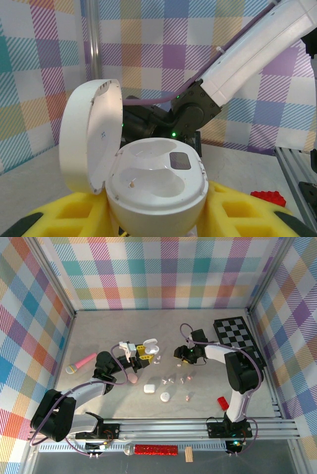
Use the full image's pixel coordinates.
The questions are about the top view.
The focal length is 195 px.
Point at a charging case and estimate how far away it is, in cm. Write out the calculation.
Pixel: (155, 182)
Opposite edges: (64, 108), (194, 224)
Apparent size = √((194 − 64)² + (224 − 108)²) = 174 px
True size ≈ 6.1 cm
Distance = focal length × true size / apparent size = 195 × 6.1 / 174 = 6.8 cm
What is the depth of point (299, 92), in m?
0.623
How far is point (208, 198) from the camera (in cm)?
7.1
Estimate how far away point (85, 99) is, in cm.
6.3
